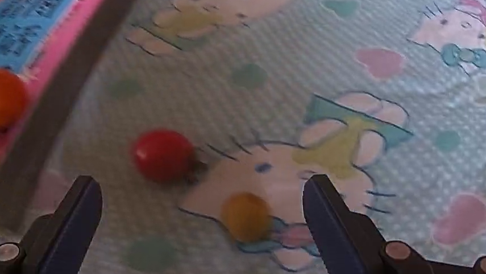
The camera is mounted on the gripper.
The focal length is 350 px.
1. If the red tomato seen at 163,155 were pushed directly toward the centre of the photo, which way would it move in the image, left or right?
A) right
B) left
A) right
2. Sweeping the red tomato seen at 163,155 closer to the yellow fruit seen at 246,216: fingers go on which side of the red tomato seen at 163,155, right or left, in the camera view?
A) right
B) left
B) left
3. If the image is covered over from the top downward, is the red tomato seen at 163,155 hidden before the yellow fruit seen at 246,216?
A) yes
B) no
A) yes
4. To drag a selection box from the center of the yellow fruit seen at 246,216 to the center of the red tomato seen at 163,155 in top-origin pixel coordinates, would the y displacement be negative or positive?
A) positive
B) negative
B) negative
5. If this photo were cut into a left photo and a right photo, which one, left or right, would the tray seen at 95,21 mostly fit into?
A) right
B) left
B) left
